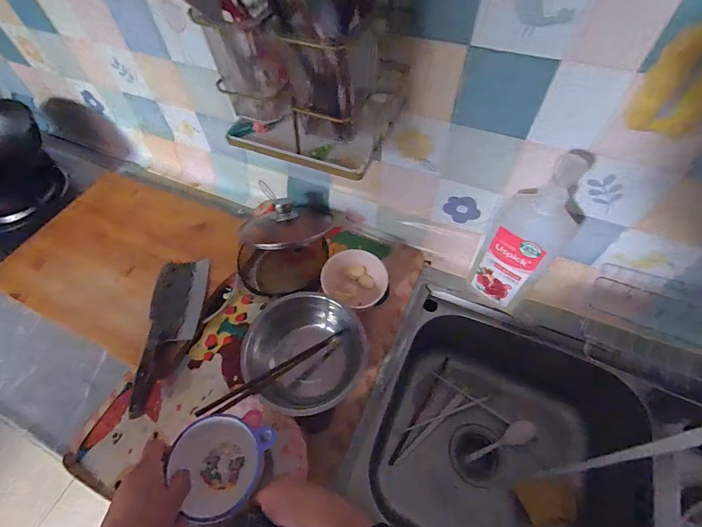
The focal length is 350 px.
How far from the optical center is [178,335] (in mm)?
592

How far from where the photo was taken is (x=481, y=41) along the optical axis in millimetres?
403

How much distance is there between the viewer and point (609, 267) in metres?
0.583

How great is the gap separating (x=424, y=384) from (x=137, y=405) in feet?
1.759

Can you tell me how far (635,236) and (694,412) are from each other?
25.7 cm

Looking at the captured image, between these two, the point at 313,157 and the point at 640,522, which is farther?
the point at 640,522

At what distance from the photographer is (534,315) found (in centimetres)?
62.2

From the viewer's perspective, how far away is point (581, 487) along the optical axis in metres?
0.612

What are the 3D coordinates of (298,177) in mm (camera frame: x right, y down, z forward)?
(-107, -175, 715)

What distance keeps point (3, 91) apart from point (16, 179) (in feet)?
1.213

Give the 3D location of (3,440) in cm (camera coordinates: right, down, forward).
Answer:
(-132.2, 67.3, 131.0)

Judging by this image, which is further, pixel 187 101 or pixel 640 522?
pixel 187 101

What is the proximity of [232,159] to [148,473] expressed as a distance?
61.6 centimetres

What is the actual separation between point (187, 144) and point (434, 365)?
753mm

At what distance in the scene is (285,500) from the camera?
15.10 inches

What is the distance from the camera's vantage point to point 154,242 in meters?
0.715

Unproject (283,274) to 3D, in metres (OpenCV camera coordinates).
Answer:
(-0.131, 0.022, 0.680)

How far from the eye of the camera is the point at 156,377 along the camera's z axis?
55.7 centimetres

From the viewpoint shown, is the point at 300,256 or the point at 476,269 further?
the point at 300,256

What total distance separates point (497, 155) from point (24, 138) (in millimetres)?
956

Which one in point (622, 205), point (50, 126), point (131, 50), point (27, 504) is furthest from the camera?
point (27, 504)

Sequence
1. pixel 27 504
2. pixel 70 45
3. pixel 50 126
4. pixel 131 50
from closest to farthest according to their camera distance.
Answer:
pixel 131 50 → pixel 70 45 → pixel 50 126 → pixel 27 504

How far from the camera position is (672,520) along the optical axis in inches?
19.15
